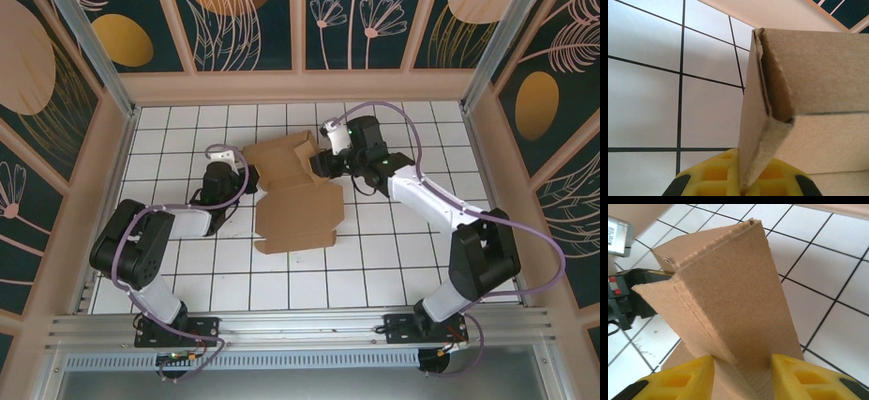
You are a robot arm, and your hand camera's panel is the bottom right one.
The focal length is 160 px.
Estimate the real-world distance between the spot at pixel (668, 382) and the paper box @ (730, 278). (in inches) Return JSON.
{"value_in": 2.1}
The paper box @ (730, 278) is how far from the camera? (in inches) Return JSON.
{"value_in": 2.5}
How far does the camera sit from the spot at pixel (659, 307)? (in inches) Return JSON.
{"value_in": 3.5}
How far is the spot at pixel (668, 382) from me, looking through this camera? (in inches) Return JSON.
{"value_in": 2.7}
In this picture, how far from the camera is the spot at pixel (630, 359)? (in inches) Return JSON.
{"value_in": 13.1}
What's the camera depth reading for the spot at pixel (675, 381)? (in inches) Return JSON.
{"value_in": 2.9}
